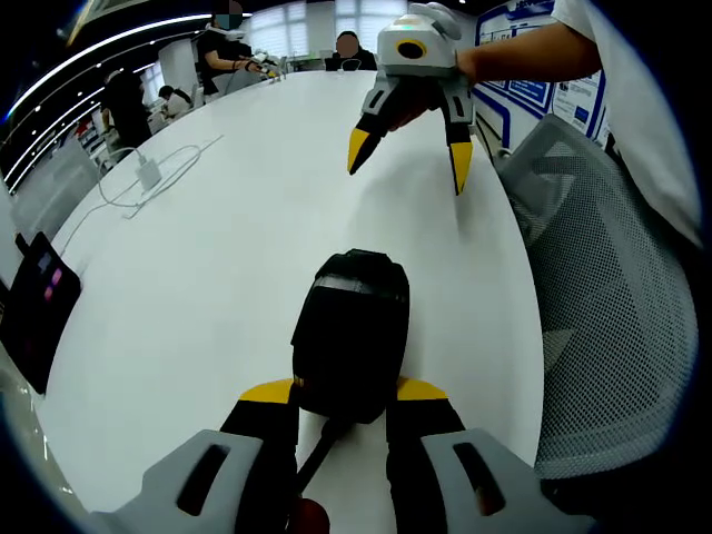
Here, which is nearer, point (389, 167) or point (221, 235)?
point (221, 235)

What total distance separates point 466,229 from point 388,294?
197mm

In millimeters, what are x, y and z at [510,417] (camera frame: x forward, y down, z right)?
(125, 115, 125)

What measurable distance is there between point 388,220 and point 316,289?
175 millimetres

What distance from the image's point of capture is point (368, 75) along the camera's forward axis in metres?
1.039

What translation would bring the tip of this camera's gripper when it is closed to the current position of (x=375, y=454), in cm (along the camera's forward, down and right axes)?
(0.2, 6.0, 1.3)

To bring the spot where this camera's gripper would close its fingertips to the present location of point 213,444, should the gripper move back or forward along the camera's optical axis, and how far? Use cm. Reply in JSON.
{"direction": "back", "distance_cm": 6.6}

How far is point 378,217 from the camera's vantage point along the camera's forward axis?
24.6 centimetres

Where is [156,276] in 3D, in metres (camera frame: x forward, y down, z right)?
(0.201, 0.007, -0.220)

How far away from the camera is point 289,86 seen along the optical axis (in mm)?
841

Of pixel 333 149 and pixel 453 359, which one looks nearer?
pixel 453 359

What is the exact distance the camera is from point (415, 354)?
0.526 feet

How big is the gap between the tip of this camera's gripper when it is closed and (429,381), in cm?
6.5

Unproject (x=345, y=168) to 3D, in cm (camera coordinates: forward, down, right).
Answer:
(30.9, -14.2, -0.7)

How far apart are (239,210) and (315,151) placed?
0.546ft

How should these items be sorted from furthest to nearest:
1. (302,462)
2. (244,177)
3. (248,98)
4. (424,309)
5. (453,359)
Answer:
1. (248,98)
2. (244,177)
3. (424,309)
4. (453,359)
5. (302,462)

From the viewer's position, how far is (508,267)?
0.207 meters

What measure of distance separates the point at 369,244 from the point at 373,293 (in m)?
0.142

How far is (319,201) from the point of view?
26.3 centimetres

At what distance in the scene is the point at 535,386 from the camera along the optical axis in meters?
0.137

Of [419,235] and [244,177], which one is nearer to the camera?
[419,235]

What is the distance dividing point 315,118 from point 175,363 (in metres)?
0.539

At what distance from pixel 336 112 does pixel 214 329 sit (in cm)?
54.5

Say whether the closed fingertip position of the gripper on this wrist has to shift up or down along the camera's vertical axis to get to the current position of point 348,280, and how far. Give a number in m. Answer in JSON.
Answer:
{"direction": "up", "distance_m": 0.055}

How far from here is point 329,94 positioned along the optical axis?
653 millimetres

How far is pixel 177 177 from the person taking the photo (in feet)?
1.092

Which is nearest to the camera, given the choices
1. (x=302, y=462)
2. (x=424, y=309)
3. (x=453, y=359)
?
(x=302, y=462)
